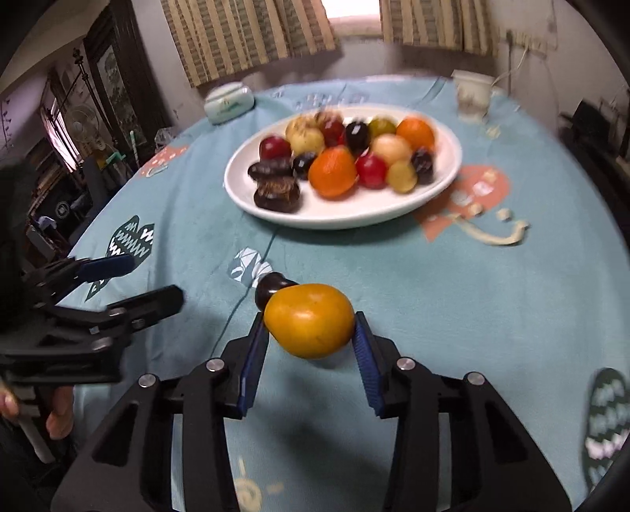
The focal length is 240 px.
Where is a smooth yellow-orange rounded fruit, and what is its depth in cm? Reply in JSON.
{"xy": [309, 319], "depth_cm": 9.7}
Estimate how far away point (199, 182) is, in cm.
31.8
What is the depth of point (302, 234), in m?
0.204
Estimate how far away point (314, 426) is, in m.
0.111
